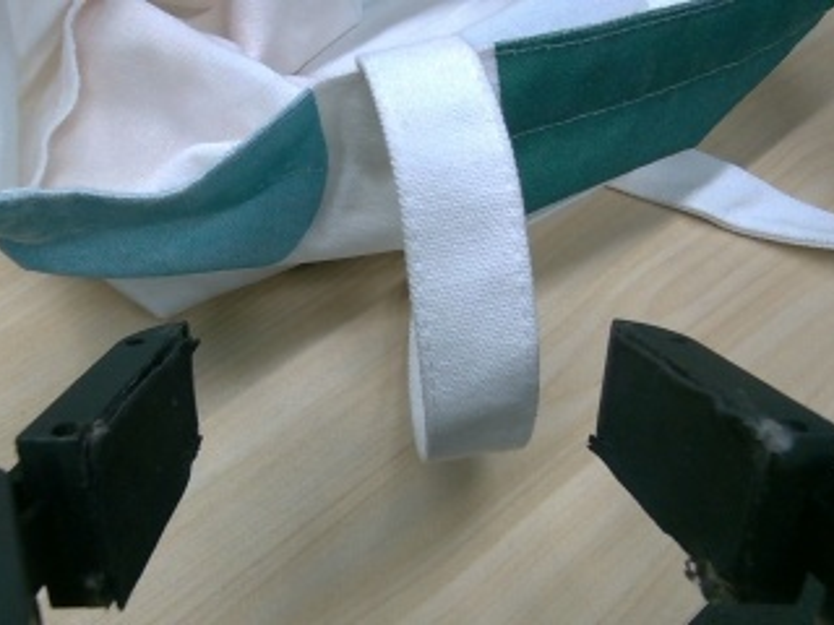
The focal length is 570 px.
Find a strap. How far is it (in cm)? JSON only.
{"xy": [475, 324], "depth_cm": 10.4}
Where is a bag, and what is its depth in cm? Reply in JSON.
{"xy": [181, 147], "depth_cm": 17.7}
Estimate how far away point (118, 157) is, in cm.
17.6
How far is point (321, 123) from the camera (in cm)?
13.9
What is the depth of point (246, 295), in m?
0.19
